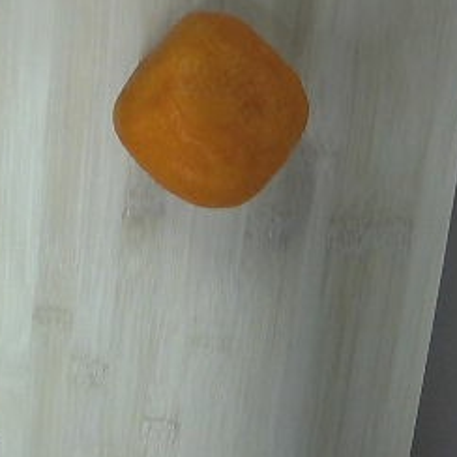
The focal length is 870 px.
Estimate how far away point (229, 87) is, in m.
0.319
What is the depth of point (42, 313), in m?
0.411
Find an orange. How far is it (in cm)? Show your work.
Pixel: (212, 107)
Edges: (152, 177), (273, 49)
Size in pixels = sqrt((273 - 152)^2 + (177 - 49)^2) = 176 px
Actual size ≈ 6.8 cm
Distance = focal length * actual size / size in pixels = 870 * 6.8 / 176 = 33.6 cm
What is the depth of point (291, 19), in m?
0.379
